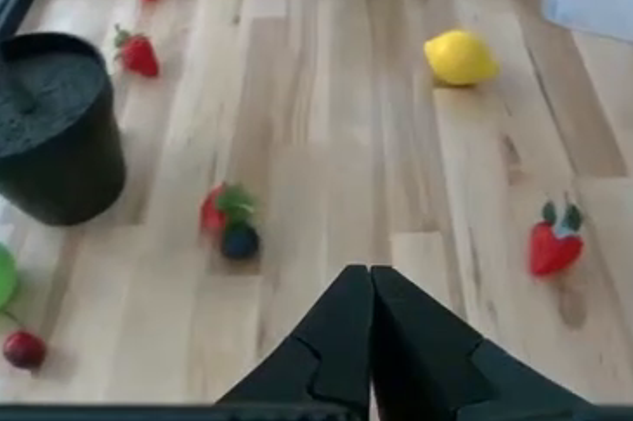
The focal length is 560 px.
A vertical partition drawn in the image halfway between the lemon @ <458, 56> and the strawberry @ <555, 241> splits the picture in two. Which part holds the strawberry @ <555, 241>: left or right?
right

Sweeping the strawberry @ <555, 241> away from the lemon @ <458, 56> means moving it which way in the image, right or left?
right

If you guide a person facing the camera toward the black pot @ <58, 177> by clock directions, with 12 straight ahead, is it closer to 9 o'clock or 3 o'clock?
3 o'clock

